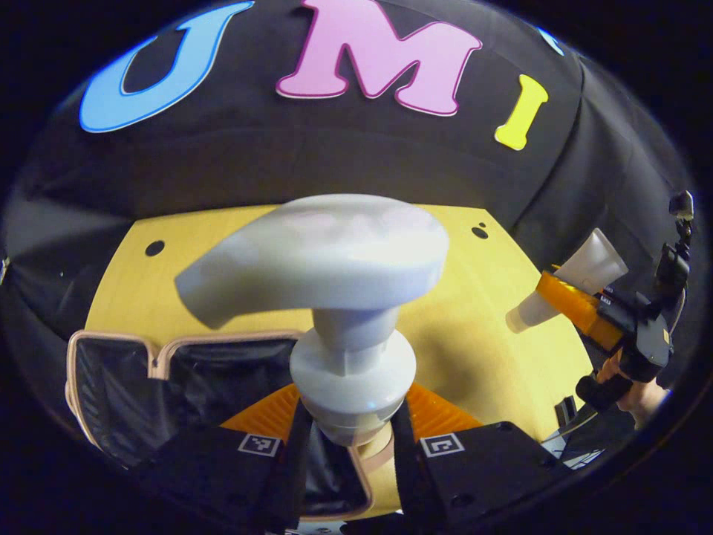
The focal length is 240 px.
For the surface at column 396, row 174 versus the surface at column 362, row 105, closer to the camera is the surface at column 362, row 105.
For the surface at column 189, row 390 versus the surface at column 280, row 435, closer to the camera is the surface at column 280, row 435.
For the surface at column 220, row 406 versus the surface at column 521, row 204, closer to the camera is the surface at column 220, row 406.
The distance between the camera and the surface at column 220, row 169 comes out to 16 in.
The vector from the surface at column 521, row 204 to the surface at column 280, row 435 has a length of 39 in.
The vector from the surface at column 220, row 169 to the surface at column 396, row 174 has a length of 16 in.
